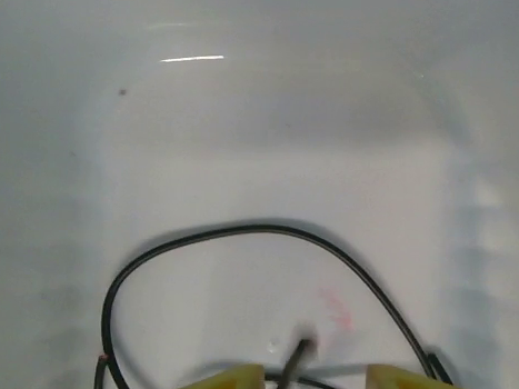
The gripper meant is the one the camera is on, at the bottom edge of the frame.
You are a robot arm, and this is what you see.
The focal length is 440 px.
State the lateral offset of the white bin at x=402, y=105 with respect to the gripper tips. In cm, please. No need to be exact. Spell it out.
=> Right by three centimetres
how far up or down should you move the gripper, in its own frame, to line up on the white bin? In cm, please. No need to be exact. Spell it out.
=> Up by four centimetres
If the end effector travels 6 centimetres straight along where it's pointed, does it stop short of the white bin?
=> Yes
